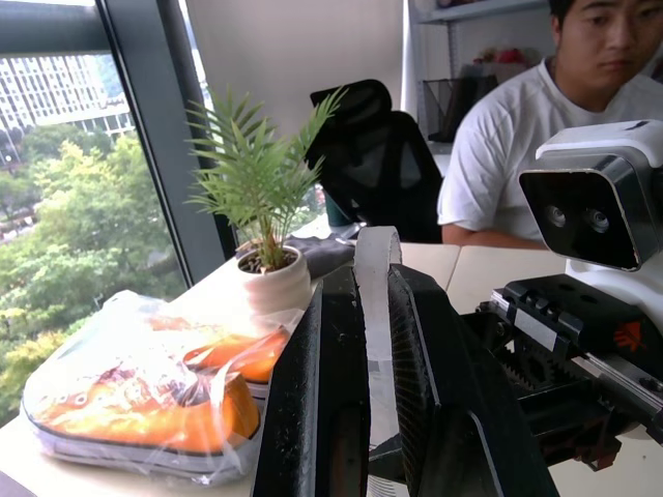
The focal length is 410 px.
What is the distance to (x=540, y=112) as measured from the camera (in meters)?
0.822

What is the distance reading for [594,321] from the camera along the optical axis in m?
0.128

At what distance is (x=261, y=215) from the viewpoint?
1.540 ft

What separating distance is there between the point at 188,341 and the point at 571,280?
12.33 inches

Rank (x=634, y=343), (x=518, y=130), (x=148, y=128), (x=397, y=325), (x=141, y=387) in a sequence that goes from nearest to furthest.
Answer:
(x=397, y=325) → (x=634, y=343) → (x=141, y=387) → (x=518, y=130) → (x=148, y=128)

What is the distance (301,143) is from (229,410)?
283 millimetres

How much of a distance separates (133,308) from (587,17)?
0.880 meters

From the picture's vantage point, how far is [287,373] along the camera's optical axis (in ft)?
0.224

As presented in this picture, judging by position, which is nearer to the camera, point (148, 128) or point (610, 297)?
point (610, 297)

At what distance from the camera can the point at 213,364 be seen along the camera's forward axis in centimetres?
34.0

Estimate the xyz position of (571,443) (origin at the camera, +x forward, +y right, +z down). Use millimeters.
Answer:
(119, 72, 57)

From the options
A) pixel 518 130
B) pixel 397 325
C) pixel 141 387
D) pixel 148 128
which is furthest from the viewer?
pixel 148 128

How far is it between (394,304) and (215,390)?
26.2 centimetres

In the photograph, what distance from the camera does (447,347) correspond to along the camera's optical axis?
0.067m

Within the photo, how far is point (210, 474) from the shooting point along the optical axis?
0.321 meters

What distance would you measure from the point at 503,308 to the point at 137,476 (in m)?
0.344

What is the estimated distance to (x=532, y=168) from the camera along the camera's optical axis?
0.149 meters

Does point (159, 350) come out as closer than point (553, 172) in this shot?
No

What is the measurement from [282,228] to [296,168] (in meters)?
0.078

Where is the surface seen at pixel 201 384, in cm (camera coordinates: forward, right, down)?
(32.6, -10.2, 10.6)

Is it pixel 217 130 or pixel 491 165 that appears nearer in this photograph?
pixel 217 130

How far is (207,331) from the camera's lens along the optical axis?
37.9 cm

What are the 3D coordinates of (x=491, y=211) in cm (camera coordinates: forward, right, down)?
(88.1, 35.2, -8.8)
